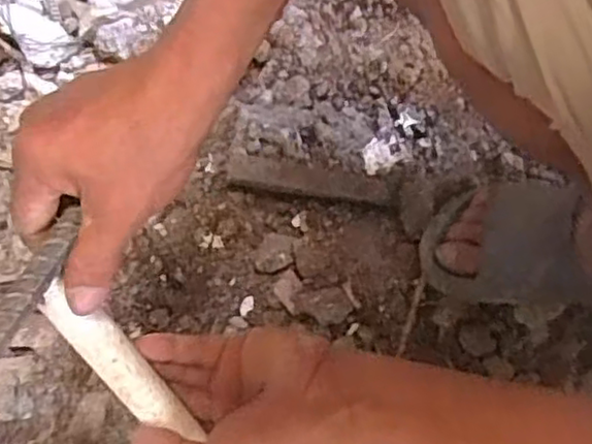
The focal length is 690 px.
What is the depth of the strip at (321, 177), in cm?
70.3
